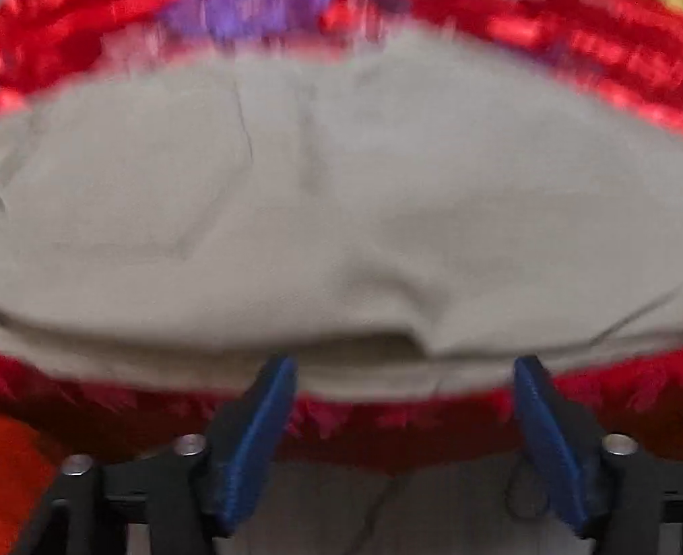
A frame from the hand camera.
Operator: I need to know if pixel 247,331 is closer than 15 inches to the camera.
A) Yes B) No
Robot: A
Operator: I need to know if pixel 341,271 is closer than 3 inches to the camera.
A) No B) Yes
Robot: A
Operator: I need to know if pixel 397,246 is closer than 10 inches to the camera.
A) Yes B) No
Robot: A
Operator: I need to know if pixel 140,76 is closer than 3.8 inches to the camera.
A) No B) Yes
Robot: A
Operator: I need to know if pixel 611,350 is closer than 10 inches to the camera.
A) No B) Yes
Robot: B
